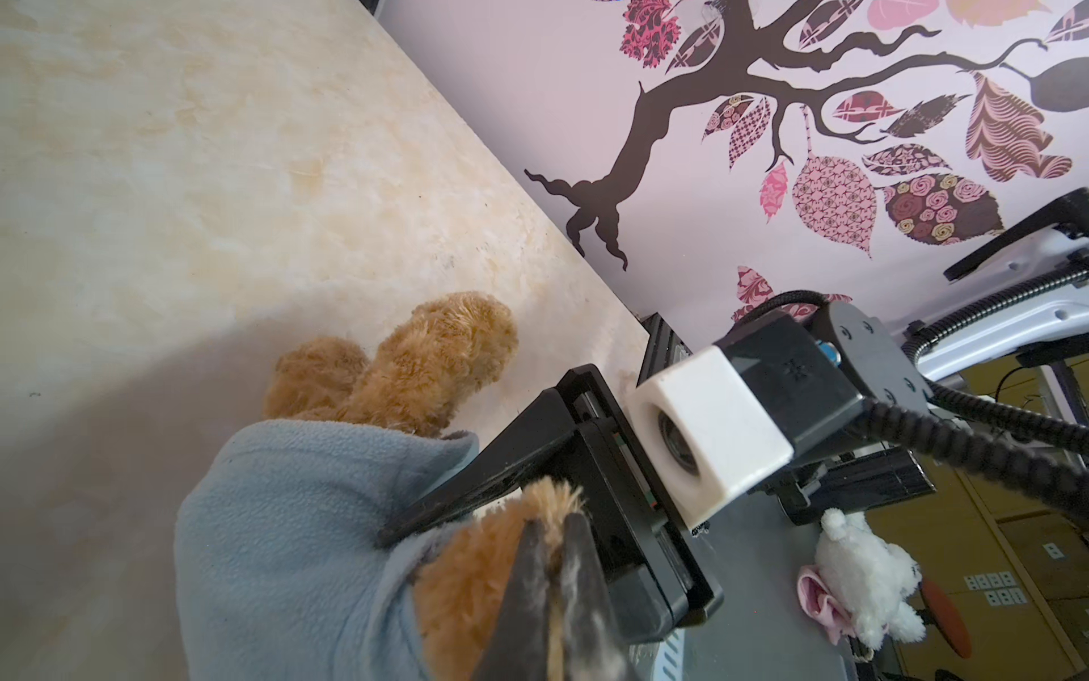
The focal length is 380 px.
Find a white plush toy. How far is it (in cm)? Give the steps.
Position in the image: (868, 571)
Edge pixels: (832, 509), (911, 642)
Span in pixels = √((911 - 832)² + (642 - 509)²) = 155 px
Actual span ≈ 22.0 cm
Depth = focal length × actual span / span in pixels = 380 × 22.0 / 155 = 53.9 cm
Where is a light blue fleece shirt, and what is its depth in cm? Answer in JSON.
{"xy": [292, 597], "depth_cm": 11.4}
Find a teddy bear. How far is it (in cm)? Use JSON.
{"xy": [448, 353], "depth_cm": 16.9}
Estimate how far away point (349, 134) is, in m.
0.435
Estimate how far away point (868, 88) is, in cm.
49.4
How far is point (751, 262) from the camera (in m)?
0.640
